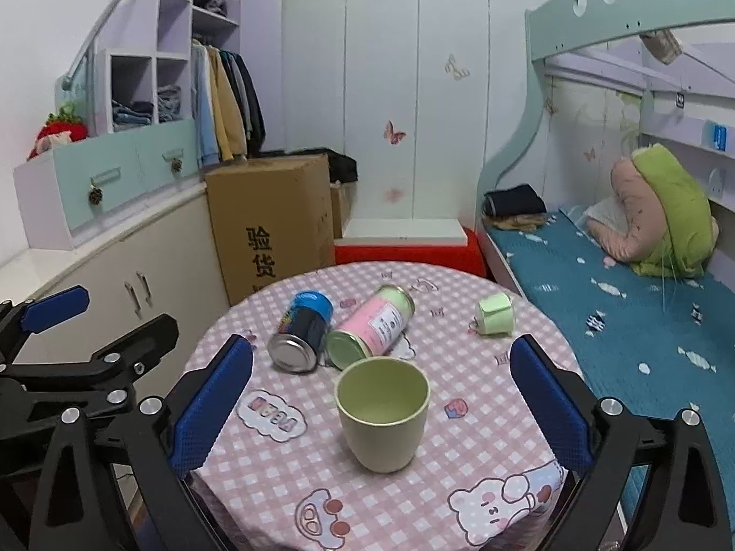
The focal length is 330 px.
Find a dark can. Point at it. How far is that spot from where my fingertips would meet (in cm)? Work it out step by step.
Where the fingertips would meet: at (384, 335), depth ≈ 12.9 cm
Dark can: at (296, 345), depth ≈ 38.4 cm
Ahead = object depth − fingertip depth = 38.4 − 12.9 = 25.5 cm
Right of the fingertips ≈ -10.7 cm
Down from the fingertips ≈ 8.8 cm
Distance = √(ahead² + right² + down²) = √(25.5² + (-10.7)² + 8.8²) = 29.0 cm
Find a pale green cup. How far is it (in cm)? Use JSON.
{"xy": [381, 394], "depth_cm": 29.8}
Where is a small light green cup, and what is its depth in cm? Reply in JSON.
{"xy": [494, 316], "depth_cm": 44.7}
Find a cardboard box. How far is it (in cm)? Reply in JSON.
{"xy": [269, 208], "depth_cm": 119.3}
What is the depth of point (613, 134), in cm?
162.2
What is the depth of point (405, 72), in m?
1.626
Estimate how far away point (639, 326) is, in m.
0.829
